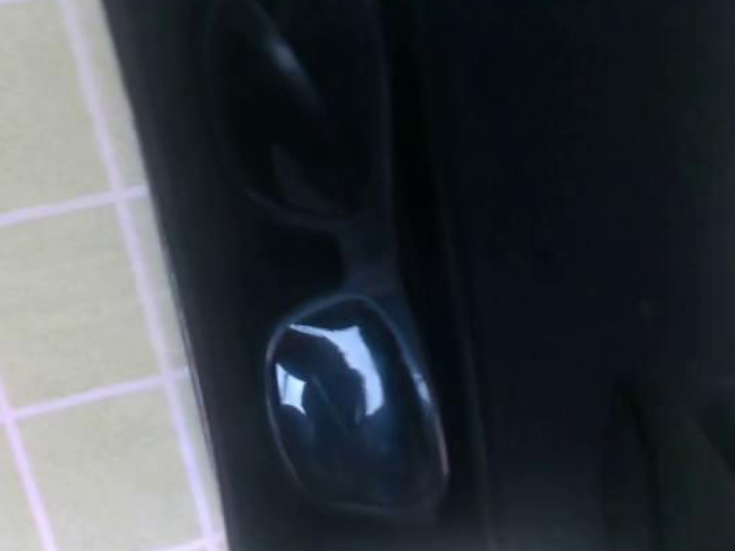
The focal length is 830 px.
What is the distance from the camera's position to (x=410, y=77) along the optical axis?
7.96 inches

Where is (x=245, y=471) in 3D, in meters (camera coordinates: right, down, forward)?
(-0.032, 0.051, 0.217)

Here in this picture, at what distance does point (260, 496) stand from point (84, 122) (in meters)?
0.103

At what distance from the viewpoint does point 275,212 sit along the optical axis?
204 mm

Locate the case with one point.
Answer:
(598, 191)

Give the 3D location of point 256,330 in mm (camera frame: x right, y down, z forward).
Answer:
(-28, 14, 209)

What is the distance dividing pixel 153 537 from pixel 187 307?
0.217ft

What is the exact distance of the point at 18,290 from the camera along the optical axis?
20.4cm

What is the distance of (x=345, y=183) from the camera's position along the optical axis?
20.4 cm

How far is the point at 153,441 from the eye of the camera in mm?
218

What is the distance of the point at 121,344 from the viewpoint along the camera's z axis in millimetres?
211

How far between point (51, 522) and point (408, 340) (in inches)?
4.11

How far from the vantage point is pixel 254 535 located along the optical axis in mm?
220

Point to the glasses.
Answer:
(356, 404)

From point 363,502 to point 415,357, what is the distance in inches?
1.62

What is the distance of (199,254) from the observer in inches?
8.03
